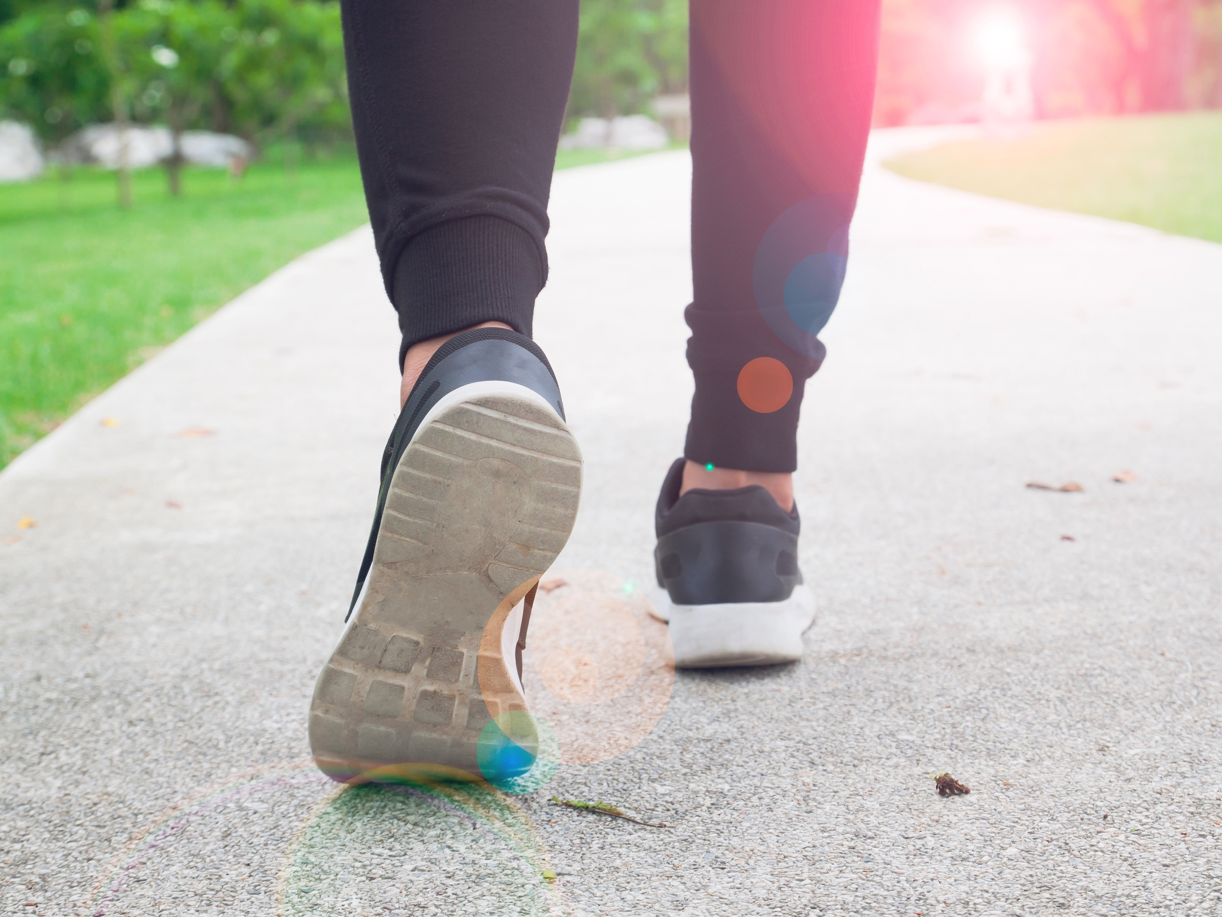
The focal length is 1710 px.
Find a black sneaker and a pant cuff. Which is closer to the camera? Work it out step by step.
Black sneaker: pixel (454, 574), depth ~ 77.8 cm
Pant cuff: pixel (744, 392), depth ~ 100.8 cm
Compare the depths: 77.8 < 100.8
Closer to the camera: black sneaker
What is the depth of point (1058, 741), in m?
0.887
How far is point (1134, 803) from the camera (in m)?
0.820
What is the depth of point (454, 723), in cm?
80.5
